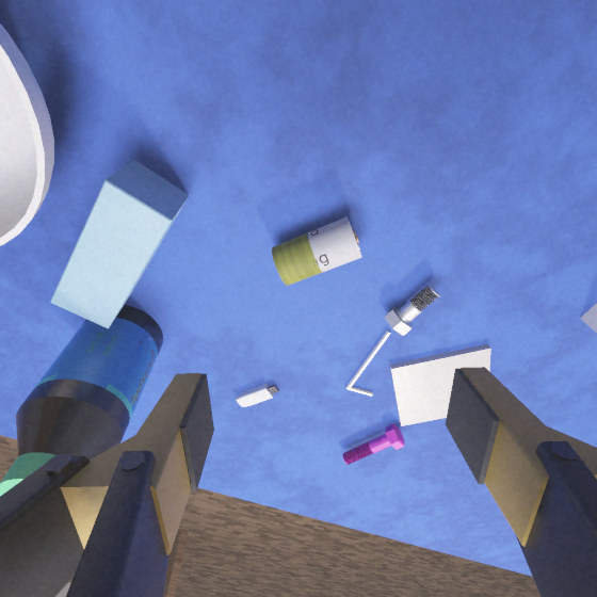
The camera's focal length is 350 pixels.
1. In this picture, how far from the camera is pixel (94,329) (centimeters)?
22.7 cm.
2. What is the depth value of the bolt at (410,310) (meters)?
0.245 m.
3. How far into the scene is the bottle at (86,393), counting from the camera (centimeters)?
18.9 cm.
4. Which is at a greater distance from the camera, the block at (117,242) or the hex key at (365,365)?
The hex key.
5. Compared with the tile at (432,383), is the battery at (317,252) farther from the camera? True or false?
False.
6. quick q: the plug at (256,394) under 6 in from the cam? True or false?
False.
